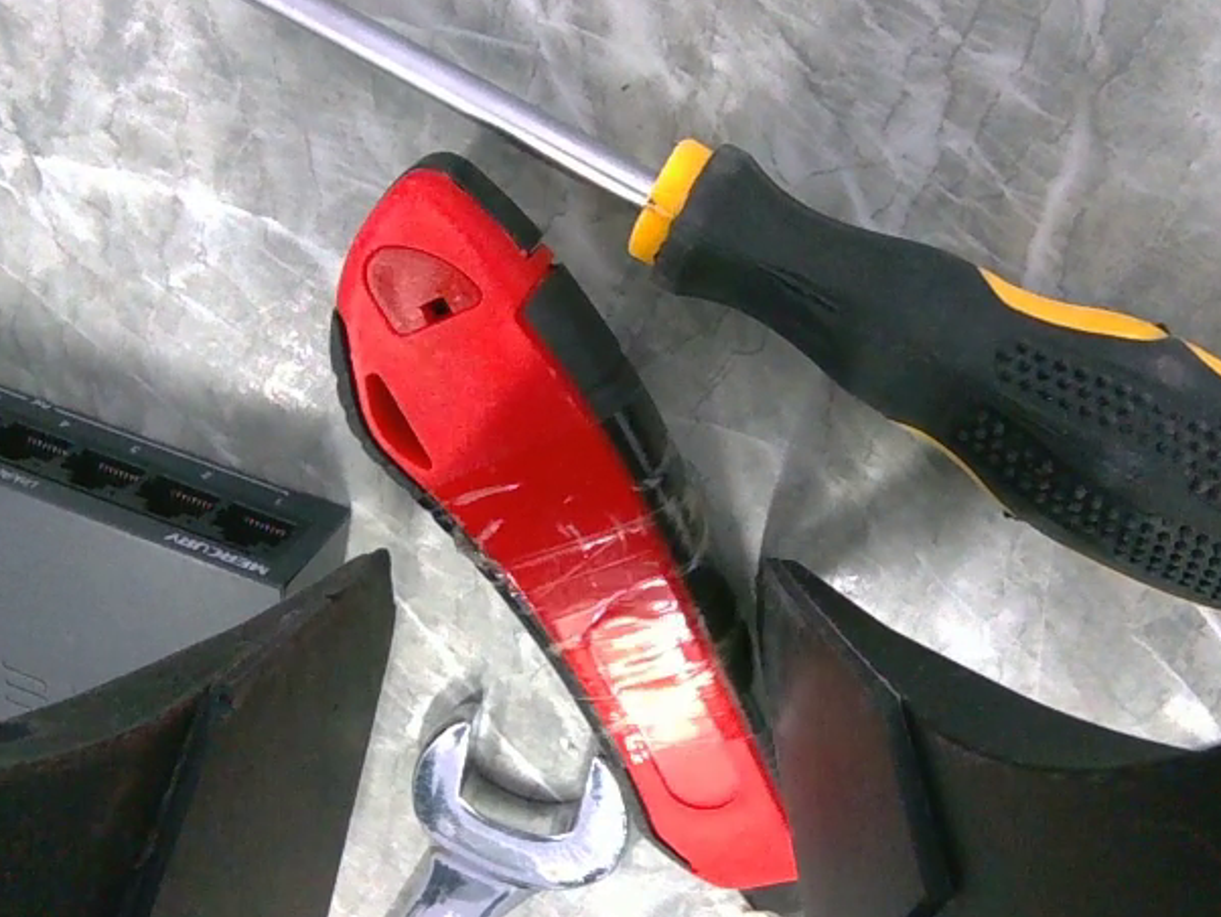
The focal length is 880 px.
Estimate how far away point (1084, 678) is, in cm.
14.9
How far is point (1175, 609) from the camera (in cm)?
13.9
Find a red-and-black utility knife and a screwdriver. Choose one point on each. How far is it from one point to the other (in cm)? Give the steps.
Red-and-black utility knife: pixel (495, 398), depth ≈ 11.7 cm
Screwdriver: pixel (1134, 449), depth ≈ 10.1 cm
Difference in the image plane ≈ 7.6 cm
Depth difference = 11.7 - 10.1 = 1.6 cm
Total distance = √(difference in the image plane² + depth difference²) = √(7.6² + 1.6²) = 7.8 cm
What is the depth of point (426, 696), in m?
0.182
